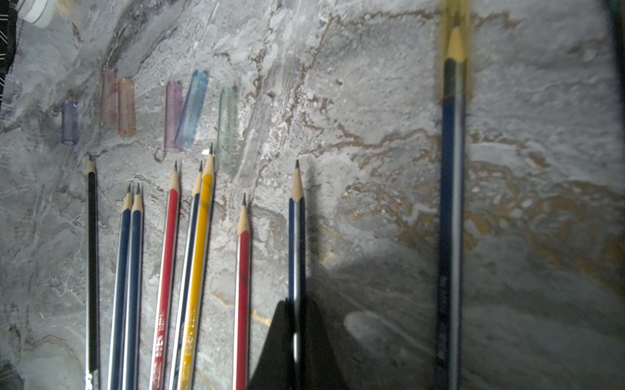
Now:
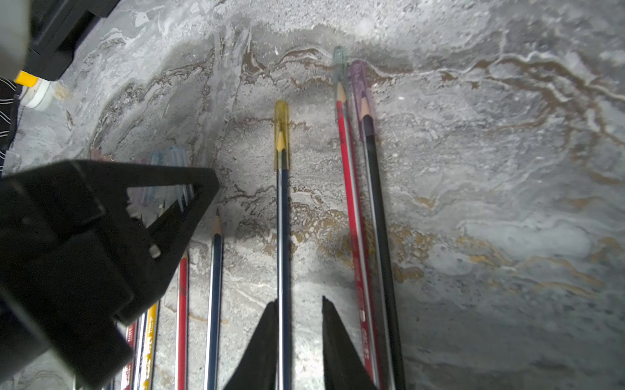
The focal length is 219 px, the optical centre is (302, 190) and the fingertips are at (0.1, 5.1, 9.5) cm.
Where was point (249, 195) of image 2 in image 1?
[369, 144]
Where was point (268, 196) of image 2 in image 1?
[411, 147]
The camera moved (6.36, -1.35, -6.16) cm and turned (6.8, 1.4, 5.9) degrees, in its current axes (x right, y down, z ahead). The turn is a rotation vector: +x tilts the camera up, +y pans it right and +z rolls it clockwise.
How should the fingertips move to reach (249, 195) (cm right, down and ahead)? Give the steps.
Same point in image 1: (369, 144)
Lens distortion: small
With the camera's turn undone = (369, 144) rotated by (-6.8, -1.4, -5.9) degrees = (358, 165)
Shift in x = 358 - 249 = 109 px
Pixels from centre = 358 - 302 = 56 px
Depth = (focal length · move right - pixels from centre · move ahead) / shift = (219 · 6.36 - 56 · (-6.16)) / 109 = (1392.84 - (-344.96)) / 109 = 1737.8 / 109 = 15.9 cm
Right of the camera = (x - centre x) · depth / focal length = (249 - 302) · 15.9 / 219 = -3.8 cm
Down from the camera = (y - centre y) · depth / focal length = (195 - 190) · 15.9 / 219 = 0.4 cm
Offset = (right, down, depth) - fingertips = (-3.8, 0.4, 15.9) - (0.1, 5.1, 9.5) = (-3.9, -4.7, 6.4) cm
Between the fingers? no
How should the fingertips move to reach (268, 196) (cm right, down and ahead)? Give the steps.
Same point in image 1: (411, 147)
Lens distortion: small
With the camera's turn undone = (411, 147) rotated by (-6.8, -1.4, -5.9) degrees = (399, 163)
Shift in x = 399 - 268 = 131 px
Pixels from centre = 399 - 302 = 97 px
Depth = (focal length · move right - pixels from centre · move ahead) / shift = (219 · 6.36 - 97 · (-6.16)) / 131 = (1392.84 - (-597.52)) / 131 = 1990.36 / 131 = 15.2 cm
Right of the camera = (x - centre x) · depth / focal length = (268 - 302) · 15.2 / 219 = -2.4 cm
Down from the camera = (y - centre y) · depth / focal length = (196 - 190) · 15.2 / 219 = 0.4 cm
Offset = (right, down, depth) - fingertips = (-2.4, 0.4, 15.2) - (0.1, 5.1, 9.5) = (-2.5, -4.7, 5.7) cm
Between the fingers? no
